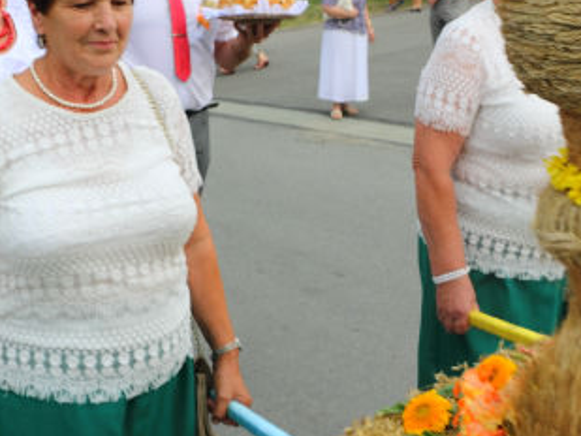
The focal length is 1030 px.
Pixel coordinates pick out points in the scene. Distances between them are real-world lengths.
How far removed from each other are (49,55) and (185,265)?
0.63 meters

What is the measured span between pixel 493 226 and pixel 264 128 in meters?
9.05

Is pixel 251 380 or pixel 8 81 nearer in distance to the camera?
pixel 8 81

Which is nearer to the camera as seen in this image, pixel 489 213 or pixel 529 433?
pixel 529 433

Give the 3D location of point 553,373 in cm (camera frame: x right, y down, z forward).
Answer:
(47, 28, 188)

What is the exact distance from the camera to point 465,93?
2712mm

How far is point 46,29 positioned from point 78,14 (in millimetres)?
113

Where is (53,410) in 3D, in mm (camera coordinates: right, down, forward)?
(-564, 458, 2455)

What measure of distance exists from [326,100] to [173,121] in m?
10.6

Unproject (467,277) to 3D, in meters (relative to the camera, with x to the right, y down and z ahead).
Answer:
(0.47, 0.16, 2.79)

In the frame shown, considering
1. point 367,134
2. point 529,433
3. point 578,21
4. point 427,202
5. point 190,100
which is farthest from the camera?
point 367,134

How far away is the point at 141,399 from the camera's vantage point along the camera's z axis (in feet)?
8.35

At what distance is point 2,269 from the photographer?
95.9 inches

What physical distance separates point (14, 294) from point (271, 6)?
89.7 inches

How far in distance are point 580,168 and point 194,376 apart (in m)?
1.29

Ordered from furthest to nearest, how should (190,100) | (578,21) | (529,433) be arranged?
(190,100) > (529,433) > (578,21)

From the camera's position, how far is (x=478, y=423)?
2.08 metres

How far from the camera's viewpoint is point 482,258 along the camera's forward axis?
9.51ft

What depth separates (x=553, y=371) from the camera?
1883 mm

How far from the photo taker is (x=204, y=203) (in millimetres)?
8145

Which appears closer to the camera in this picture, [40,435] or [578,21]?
[578,21]

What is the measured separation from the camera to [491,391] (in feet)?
7.04

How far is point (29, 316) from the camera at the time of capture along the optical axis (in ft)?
8.03
